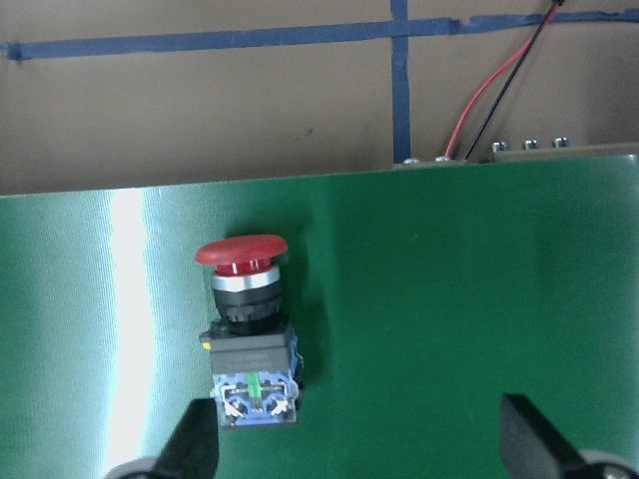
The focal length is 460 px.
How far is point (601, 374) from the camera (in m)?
0.217
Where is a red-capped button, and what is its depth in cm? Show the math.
Position in the image: (238, 254)
Opposite edges: (196, 259), (283, 251)
Apparent span = √((283 − 196)² + (259 − 251)²) = 87 px
Real span ≈ 4.0 cm
Depth = focal length × real span ÷ apparent span = 460 × 4.0 ÷ 87 = 21.1 cm
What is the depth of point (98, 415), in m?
0.228
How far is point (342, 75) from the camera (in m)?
0.280
